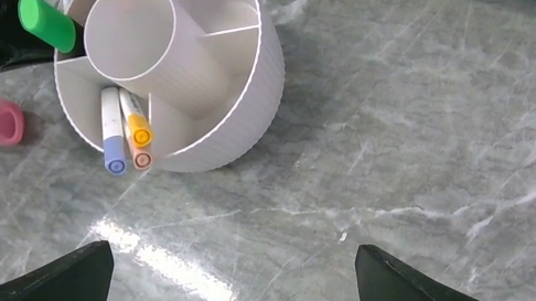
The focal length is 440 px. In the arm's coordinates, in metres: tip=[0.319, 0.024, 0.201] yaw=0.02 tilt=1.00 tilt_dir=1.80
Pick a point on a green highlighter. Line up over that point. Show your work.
Green highlighter: pixel (45, 22)
Where the gripper would land: (319, 246)
Offset right in the image ≈ -0.141 m
Offset up in the image ≈ 0.135 m
Image right, in the arm's axes = (cos(yaw), sin(yaw)) = (cos(0.02), sin(0.02)) = (1.000, 0.020)
Image up, in the arm's axes = (-sin(yaw), cos(yaw)) = (-0.020, 1.000)
Move = offset right × image right + offset up × image up = -0.141 × (1.000, 0.020) + 0.135 × (-0.020, 1.000) = (-0.144, 0.132) m
New position = tip + move = (0.319, 0.024) + (-0.144, 0.132) = (0.175, 0.156) m
Distance to move = √((-0.144)² + 0.132²) = 0.195 m
Lined up to begin with (within 0.02 m)? 0.195 ≥ 0.02, so no
